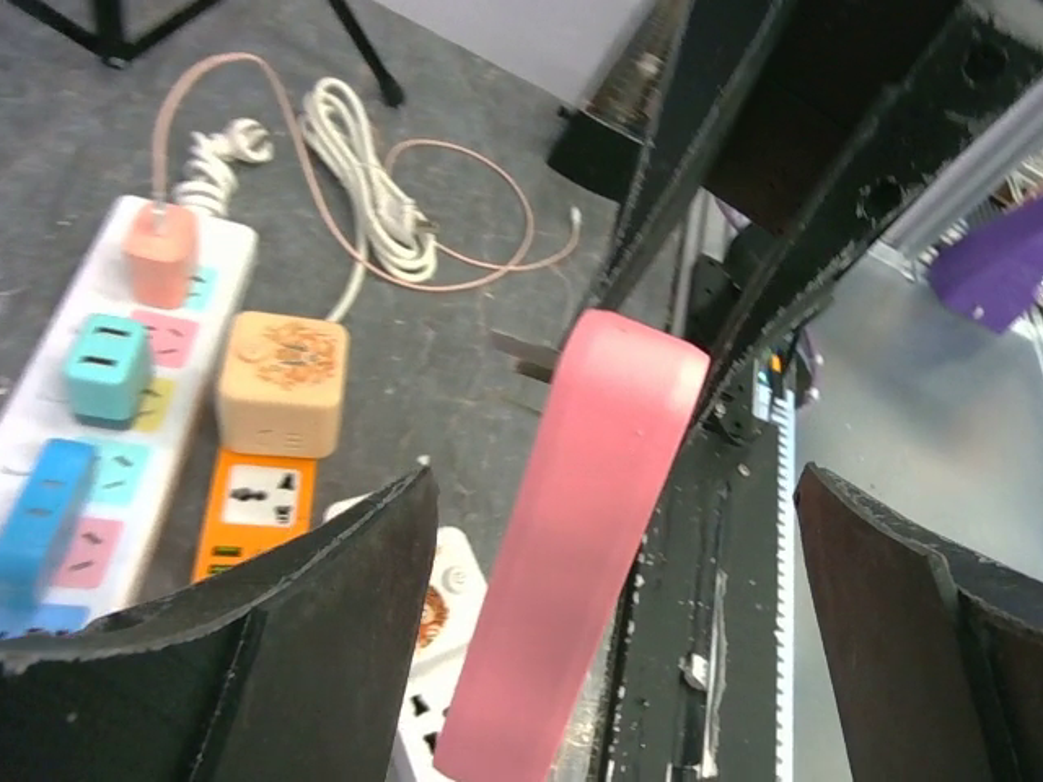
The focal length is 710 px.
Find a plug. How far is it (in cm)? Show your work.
Position in the image: (162, 237)
Edges: (156, 306), (162, 207)
Apparent size = sqrt((162 - 156)^2 + (306 - 207)^2) = 99 px
Actual size ≈ 5.6 cm
Depth = focal length * actual size / apparent size = 710 * 5.6 / 99 = 40.2 cm
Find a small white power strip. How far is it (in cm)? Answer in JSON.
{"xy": [95, 585], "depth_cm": 32.2}
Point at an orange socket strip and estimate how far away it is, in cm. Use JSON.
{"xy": [263, 484], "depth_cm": 37.8}
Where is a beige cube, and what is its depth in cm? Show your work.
Position in the image: (282, 378)
Edges: (274, 455), (287, 317)
Apparent size = sqrt((287 - 274)^2 + (455 - 317)^2) = 139 px
Actual size ≈ 7.4 cm
Depth = focal length * actual size / apparent size = 710 * 7.4 / 139 = 37.8 cm
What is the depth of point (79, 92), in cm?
49.3
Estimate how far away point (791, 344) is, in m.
0.678
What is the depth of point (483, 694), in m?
0.180
